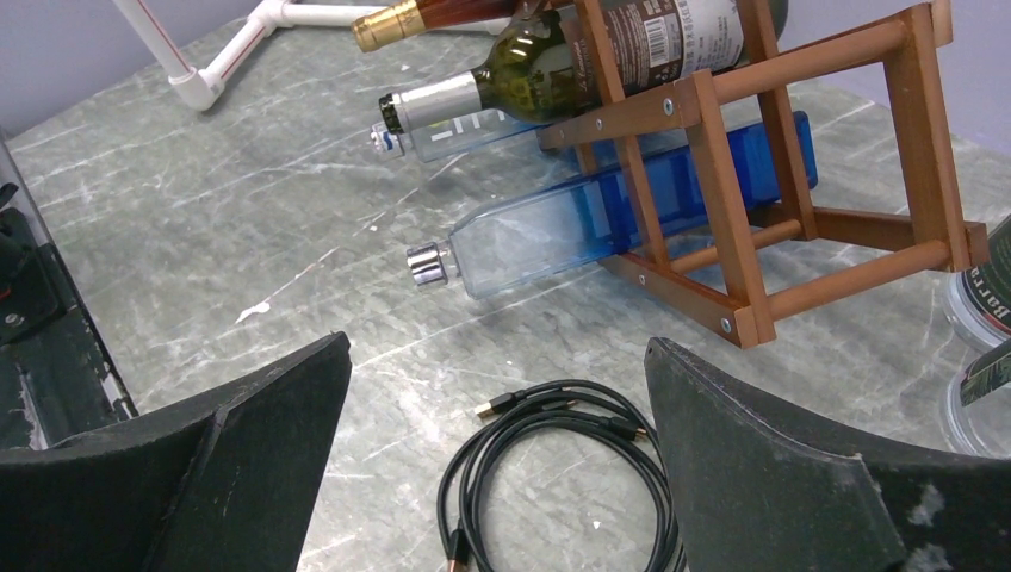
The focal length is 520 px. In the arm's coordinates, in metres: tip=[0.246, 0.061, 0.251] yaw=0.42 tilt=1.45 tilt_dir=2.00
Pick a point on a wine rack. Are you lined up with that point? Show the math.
Wine rack: pixel (928, 238)
Where the gripper would land if lowered straight down: (550, 506)
Gap right in the picture ≈ 0.201 m
Gap up in the picture ≈ 0.091 m
Picture right, in the arm's axes = (cos(yaw), sin(yaw)) = (cos(0.42), sin(0.42)) = (0.913, 0.408)
Picture up, in the arm's axes = (-sin(yaw), cos(yaw)) = (-0.408, 0.913)
Move = gap right × picture right + gap up × picture up = 0.201 × (0.913, 0.408) + 0.091 × (-0.408, 0.913) = (0.146, 0.165) m
Target = tip + move = (0.246, 0.061) + (0.146, 0.165) = (0.392, 0.226) m
Length of the move = √(0.146² + 0.165²) = 0.220 m
Lined up (within 0.02 m)? 0.220 ≥ 0.02, so no
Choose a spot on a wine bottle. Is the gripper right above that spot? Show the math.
Wine bottle: pixel (675, 38)
Where the gripper would land if lowered straight down: (550, 506)
Gap right in the picture ≈ 0.105 m
Gap up in the picture ≈ 0.262 m
Picture right, in the arm's axes = (cos(yaw), sin(yaw)) = (cos(0.42), sin(0.42)) = (0.913, 0.408)
Picture up, in the arm's axes = (-sin(yaw), cos(yaw)) = (-0.408, 0.913)
Move = gap right × picture right + gap up × picture up = 0.105 × (0.913, 0.408) + 0.262 × (-0.408, 0.913) = (-0.011, 0.282) m
Target = tip + move = (0.246, 0.061) + (-0.011, 0.282) = (0.235, 0.343) m
Length of the move = √((-0.011)² + 0.282²) = 0.282 m
Lined up (within 0.02 m)? 0.282 ≥ 0.02, so no
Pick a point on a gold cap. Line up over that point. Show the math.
Gold cap: pixel (395, 24)
Where the gripper would land if lowered straight down: (550, 506)
Gap right in the picture ≈ -0.116 m
Gap up in the picture ≈ 0.378 m
Picture right, in the arm's axes = (cos(yaw), sin(yaw)) = (cos(0.42), sin(0.42)) = (0.913, 0.408)
Picture up, in the arm's axes = (-sin(yaw), cos(yaw)) = (-0.408, 0.913)
Move = gap right × picture right + gap up × picture up = -0.116 × (0.913, 0.408) + 0.378 × (-0.408, 0.913) = (-0.260, 0.298) m
Target = tip + move = (0.246, 0.061) + (-0.260, 0.298) = (-0.014, 0.359) m
Length of the move = √((-0.260)² + 0.298²) = 0.395 m
Lined up before the move (within 0.02 m)? 0.395 ≥ 0.02, so no
